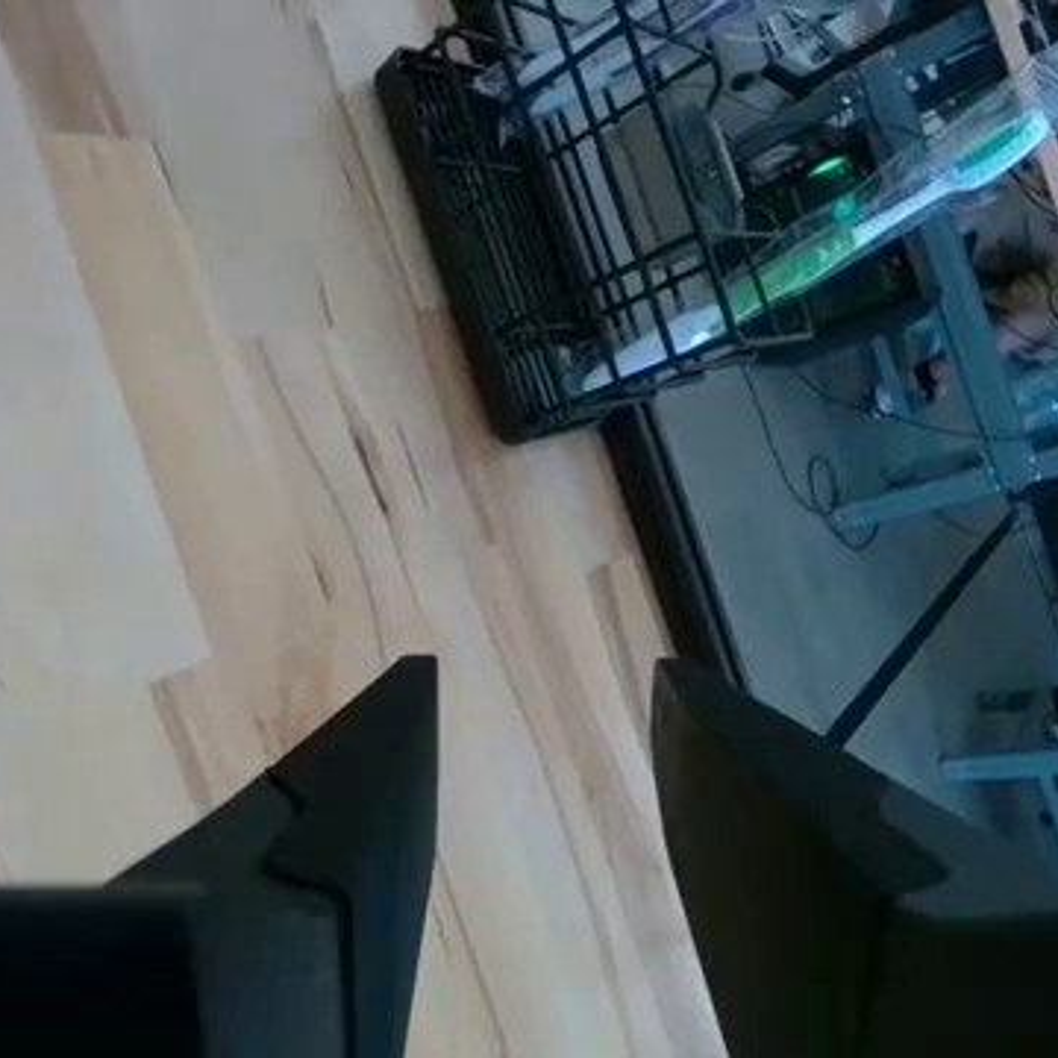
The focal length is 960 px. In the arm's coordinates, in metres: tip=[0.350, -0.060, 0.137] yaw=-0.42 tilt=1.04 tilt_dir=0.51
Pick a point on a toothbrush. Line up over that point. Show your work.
Toothbrush: pixel (771, 280)
Going straight down, the gripper lands at: (6, 808)
Error right in the image: about 0.195 m
Error up in the image: about 0.193 m
Image right, in the arm's axes = (cos(yaw), sin(yaw)) = (cos(-0.42), sin(-0.42)) = (0.913, -0.408)
Image up, in the arm's axes = (-sin(yaw), cos(yaw)) = (0.408, 0.913)
Move = error right * image right + error up * image up = 0.195 * (0.913, -0.408) + 0.193 * (0.408, 0.913) = (0.257, 0.097) m
Target = tip + move = (0.350, -0.060) + (0.257, 0.097) = (0.607, 0.037) m
Distance to move = sqrt(0.257^2 + 0.097^2) = 0.275 m
Lined up already (within 0.02 m)? 0.275 >= 0.02, so no
